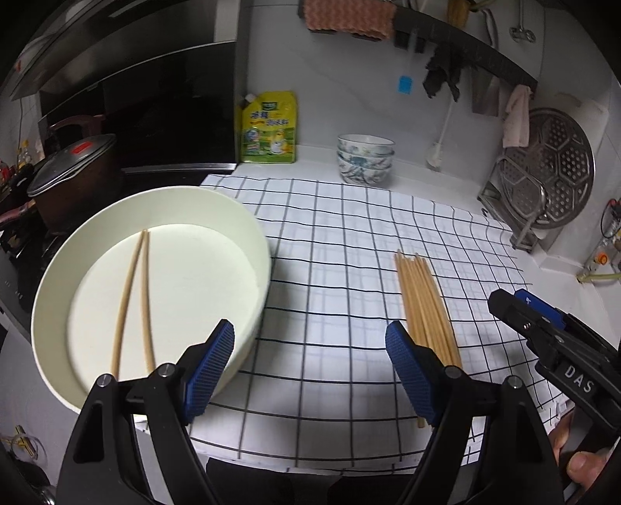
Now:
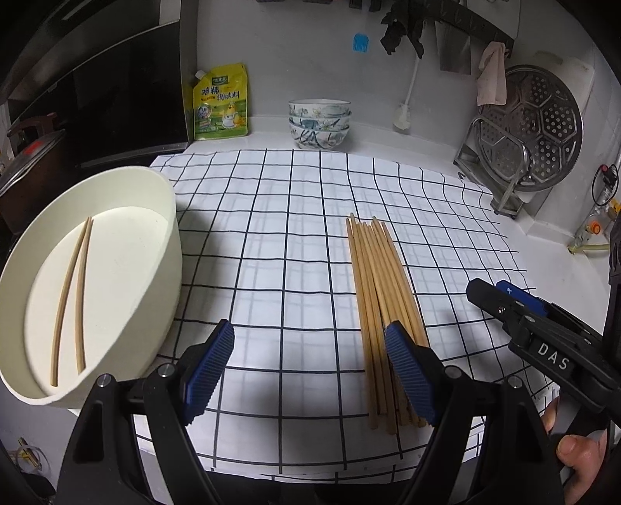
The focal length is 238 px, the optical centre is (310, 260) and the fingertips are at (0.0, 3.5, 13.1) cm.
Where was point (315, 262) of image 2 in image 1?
[372, 291]
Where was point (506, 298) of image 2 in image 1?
[528, 311]
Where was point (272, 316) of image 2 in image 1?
[340, 337]
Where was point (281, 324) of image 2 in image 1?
[349, 344]
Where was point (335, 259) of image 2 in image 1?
[387, 290]
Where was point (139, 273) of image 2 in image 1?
[212, 293]
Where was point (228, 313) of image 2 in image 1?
[303, 333]
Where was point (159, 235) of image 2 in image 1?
[230, 258]
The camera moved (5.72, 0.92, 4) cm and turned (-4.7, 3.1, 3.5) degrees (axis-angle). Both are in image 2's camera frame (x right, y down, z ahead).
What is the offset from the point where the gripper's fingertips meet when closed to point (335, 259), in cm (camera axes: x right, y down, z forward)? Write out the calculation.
Match in image 1: (387, 290)
Lens distortion: too large to triangulate
Depth ≈ 25.7 cm
Right of the camera = (x − centre x) × depth / focal length = (335 − 310) × 25.7 / 238 = 2.7 cm
Down from the camera = (y − centre y) × depth / focal length = (259 − 260) × 25.7 / 238 = -0.1 cm
Offset = (right, down, depth) − fingertips = (2.7, -0.1, 25.7) − (0.0, 3.5, 13.1) = (2.7, -3.6, 12.6) cm
Between the fingers? no
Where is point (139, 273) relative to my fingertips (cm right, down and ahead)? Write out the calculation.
Match in image 1: (212, 293)
Lens distortion: too large to triangulate
Depth ≈ 18.9 cm
Right of the camera ≈ -16.7 cm
Down from the camera ≈ 1.3 cm
Offset = (right, down, depth) − fingertips = (-16.7, 1.3, 18.9) − (0.0, 3.5, 13.1) = (-16.7, -2.2, 5.8) cm
Between the fingers? no
